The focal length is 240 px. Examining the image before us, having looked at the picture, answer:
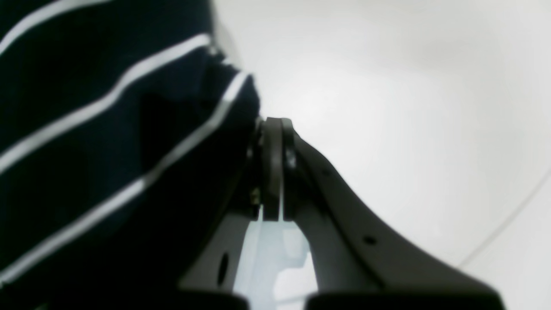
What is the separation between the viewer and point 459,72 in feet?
0.423

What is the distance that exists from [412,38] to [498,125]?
0.231 feet

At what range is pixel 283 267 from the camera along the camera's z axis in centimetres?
13.8

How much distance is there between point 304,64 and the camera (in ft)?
0.414

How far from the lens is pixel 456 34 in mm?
127

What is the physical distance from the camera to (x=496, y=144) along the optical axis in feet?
0.440

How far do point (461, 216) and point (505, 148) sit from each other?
4.6cm

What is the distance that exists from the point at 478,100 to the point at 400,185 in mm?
63

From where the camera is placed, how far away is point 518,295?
149 millimetres

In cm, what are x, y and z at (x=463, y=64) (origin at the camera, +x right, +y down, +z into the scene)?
(10.3, -5.0, 12.9)

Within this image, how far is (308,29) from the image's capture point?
125 mm

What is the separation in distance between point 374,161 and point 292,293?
9.3 cm

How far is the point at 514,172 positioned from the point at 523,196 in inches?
0.69

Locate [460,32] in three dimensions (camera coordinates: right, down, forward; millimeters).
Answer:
(101, -67, 127)

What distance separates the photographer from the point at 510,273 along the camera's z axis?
0.146 m

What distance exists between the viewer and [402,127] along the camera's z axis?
0.131m

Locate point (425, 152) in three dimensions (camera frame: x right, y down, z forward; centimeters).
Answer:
(8.5, -0.2, 13.3)

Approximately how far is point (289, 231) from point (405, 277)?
3.52 inches
